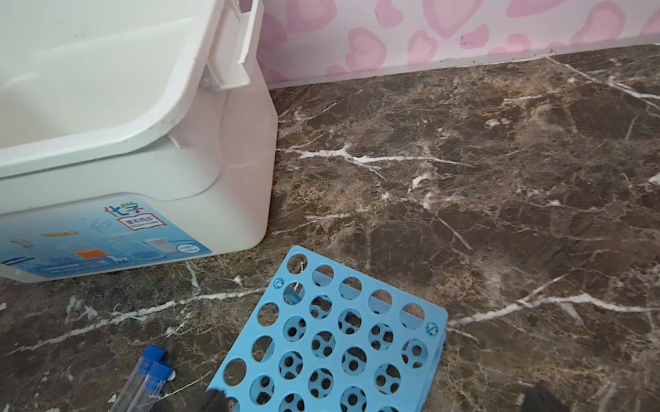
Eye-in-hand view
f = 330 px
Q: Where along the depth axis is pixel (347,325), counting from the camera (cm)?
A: Somewhere near 24.4 centimetres.
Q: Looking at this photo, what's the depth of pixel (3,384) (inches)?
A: About 13.4 inches from the camera.
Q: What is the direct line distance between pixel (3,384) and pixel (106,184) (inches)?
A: 9.8 inches or so.
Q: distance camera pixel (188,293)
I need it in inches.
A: It's 13.4 inches away.
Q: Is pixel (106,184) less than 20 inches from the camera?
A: yes
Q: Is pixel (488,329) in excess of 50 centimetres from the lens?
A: no
